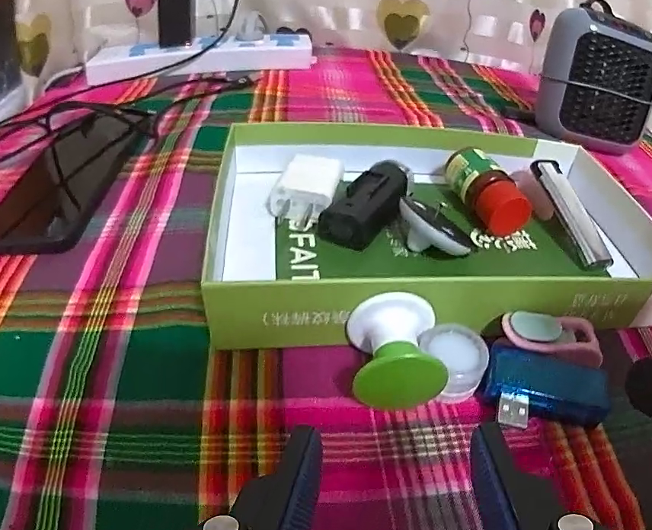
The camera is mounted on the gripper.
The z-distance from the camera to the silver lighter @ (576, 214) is 9.6 inches.
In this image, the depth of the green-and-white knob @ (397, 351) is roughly 6.1 inches.
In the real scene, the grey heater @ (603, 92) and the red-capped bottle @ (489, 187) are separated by 8.5 inches, point to point.
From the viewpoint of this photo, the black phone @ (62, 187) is 10.3 inches away.
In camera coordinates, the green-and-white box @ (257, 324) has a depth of 6.8 inches.
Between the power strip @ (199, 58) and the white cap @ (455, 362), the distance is 17.0 inches.
